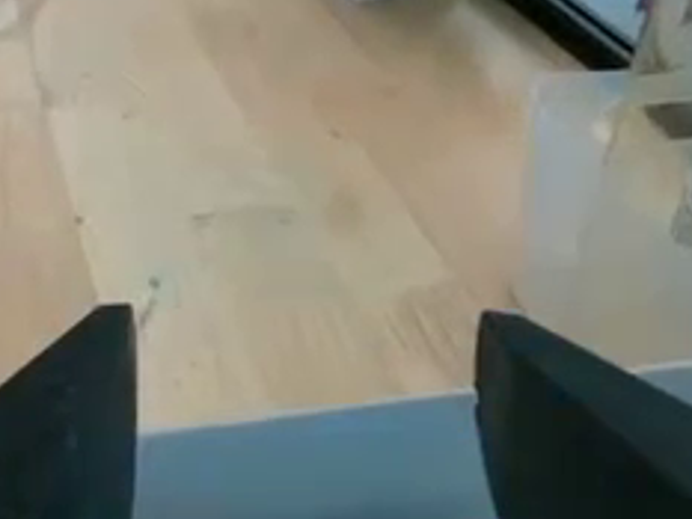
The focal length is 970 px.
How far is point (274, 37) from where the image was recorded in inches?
21.46

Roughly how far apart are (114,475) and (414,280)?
0.310m

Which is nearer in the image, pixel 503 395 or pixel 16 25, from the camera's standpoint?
pixel 503 395

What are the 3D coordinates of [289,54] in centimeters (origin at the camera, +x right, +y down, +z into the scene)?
(-3.2, -11.4, 52.7)

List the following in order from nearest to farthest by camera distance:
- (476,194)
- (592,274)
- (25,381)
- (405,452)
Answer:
(25,381), (405,452), (592,274), (476,194)

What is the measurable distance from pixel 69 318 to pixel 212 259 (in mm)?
65

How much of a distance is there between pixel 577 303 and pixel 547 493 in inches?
10.38

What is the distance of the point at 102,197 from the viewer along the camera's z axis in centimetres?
40.6

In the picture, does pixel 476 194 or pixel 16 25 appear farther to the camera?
pixel 16 25

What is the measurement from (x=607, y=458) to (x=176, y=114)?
40.8 centimetres

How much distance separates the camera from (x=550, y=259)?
14.15 inches

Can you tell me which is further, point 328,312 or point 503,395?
point 328,312

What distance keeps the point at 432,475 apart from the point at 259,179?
225mm

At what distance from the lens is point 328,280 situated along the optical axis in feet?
1.260

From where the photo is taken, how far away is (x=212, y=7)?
565 millimetres

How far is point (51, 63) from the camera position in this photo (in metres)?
0.490

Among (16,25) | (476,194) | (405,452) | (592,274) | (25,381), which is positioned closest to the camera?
(25,381)

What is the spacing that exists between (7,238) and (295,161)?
137 mm

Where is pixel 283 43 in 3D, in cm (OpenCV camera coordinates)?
(-3.6, -12.3, 54.0)

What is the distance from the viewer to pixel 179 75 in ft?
1.624

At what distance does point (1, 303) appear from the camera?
13.66 inches

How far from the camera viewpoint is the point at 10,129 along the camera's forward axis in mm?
437

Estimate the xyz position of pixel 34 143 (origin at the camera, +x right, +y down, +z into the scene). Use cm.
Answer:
(-14.4, -5.3, 42.9)
